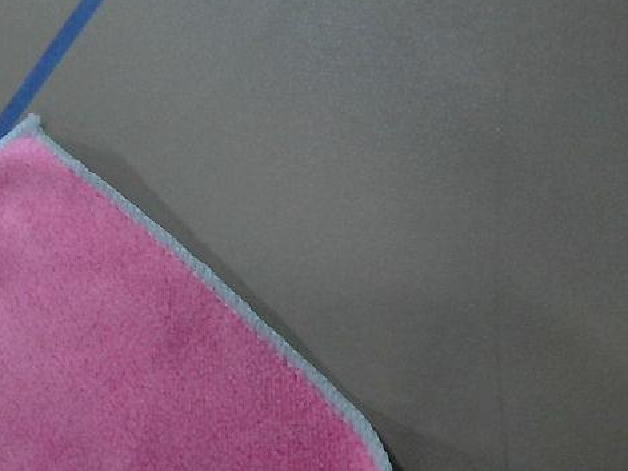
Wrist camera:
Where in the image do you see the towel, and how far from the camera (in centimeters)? x=112, y=414, 22.4 centimeters
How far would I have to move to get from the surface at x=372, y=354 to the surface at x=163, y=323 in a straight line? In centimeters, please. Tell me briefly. As the crow flies, the surface at x=372, y=354 to the surface at x=163, y=323 is 7.8 centimeters.
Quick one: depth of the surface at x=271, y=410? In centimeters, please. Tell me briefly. From the lens, the surface at x=271, y=410 is about 20.3 centimeters away.
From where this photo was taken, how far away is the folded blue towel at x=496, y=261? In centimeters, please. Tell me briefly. The camera can't see the folded blue towel from here.
